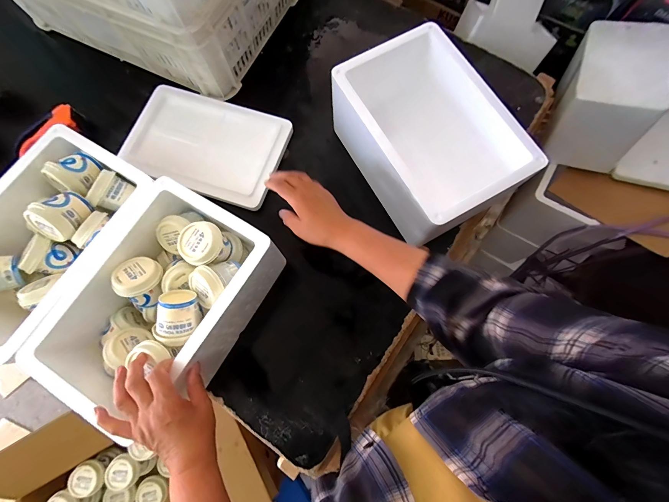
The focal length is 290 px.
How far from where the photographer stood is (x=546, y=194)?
0.715 meters

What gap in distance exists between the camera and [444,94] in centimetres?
54.9

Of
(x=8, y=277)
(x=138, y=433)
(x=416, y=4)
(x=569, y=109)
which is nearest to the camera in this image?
(x=138, y=433)

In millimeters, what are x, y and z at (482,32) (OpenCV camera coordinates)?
(363, -534, 718)

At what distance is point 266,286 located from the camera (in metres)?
0.536

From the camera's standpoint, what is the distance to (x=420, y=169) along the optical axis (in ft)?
2.044

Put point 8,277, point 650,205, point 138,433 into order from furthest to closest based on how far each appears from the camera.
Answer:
point 650,205 → point 8,277 → point 138,433

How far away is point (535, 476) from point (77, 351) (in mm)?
603

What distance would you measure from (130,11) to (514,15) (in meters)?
0.861

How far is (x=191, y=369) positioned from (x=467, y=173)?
0.585 metres

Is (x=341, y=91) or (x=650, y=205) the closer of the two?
(x=341, y=91)

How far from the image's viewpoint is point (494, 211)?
29.17 inches

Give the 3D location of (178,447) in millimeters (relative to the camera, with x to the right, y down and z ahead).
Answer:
(-194, 244, 363)

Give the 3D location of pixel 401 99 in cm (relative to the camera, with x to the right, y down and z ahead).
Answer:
(13.9, -31.3, 60.6)

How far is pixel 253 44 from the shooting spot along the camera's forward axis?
678 mm

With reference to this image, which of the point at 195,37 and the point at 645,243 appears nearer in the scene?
the point at 195,37

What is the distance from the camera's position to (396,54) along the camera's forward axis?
1.913 ft

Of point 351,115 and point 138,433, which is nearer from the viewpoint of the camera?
point 138,433

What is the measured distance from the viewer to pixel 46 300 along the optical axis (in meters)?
0.443

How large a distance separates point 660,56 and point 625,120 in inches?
6.39

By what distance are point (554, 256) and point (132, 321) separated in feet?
4.791

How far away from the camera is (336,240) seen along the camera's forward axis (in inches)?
16.89

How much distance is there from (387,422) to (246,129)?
62.1cm
